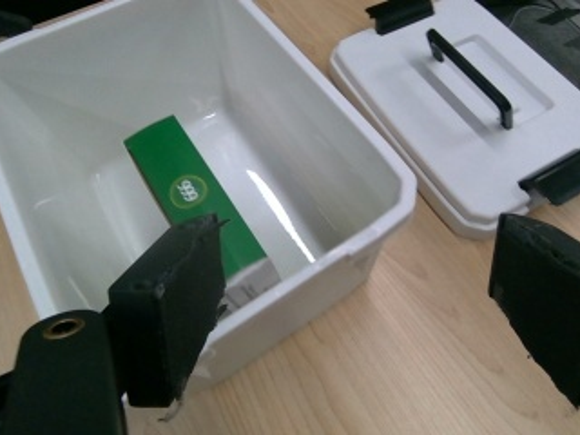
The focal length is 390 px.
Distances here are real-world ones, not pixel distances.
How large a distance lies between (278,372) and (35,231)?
0.172m

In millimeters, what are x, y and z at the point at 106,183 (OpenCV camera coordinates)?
(-160, -30, 360)

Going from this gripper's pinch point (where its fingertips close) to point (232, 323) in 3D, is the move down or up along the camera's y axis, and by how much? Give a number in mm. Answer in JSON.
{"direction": "down", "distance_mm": 36}

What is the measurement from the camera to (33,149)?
0.286 meters

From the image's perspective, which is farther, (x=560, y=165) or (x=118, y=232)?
(x=118, y=232)

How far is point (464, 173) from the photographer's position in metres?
0.301

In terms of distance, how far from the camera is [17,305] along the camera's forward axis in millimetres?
319

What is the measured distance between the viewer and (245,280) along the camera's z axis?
160mm

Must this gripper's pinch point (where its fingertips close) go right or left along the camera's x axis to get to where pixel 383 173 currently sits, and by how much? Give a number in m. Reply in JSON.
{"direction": "right", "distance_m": 0.031}

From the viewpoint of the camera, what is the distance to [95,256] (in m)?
0.302

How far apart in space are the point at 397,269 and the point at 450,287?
0.042 meters

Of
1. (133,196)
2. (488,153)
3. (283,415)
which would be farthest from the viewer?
(133,196)

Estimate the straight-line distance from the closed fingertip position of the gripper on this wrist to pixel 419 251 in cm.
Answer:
21.4

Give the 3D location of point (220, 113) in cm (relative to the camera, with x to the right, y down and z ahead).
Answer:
(-6.5, -9.8, 37.7)

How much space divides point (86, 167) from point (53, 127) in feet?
0.155

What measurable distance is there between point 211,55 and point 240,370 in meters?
0.250

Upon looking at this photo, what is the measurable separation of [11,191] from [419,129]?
28.1 centimetres

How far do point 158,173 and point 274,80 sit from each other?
0.435ft

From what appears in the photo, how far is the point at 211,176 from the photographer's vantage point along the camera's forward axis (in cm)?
18.0

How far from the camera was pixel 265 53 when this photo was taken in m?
0.270

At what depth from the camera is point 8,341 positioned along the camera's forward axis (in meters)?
0.307

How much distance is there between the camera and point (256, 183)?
1.138ft

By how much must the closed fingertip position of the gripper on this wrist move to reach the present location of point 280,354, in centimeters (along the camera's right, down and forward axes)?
(-2.6, 8.9, 17.1)

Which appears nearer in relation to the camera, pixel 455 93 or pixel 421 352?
pixel 421 352

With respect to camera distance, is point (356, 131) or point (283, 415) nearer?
point (356, 131)

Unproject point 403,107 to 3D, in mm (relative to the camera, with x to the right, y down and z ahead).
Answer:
(99, -96, 336)

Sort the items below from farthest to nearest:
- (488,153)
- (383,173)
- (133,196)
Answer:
(133,196)
(488,153)
(383,173)
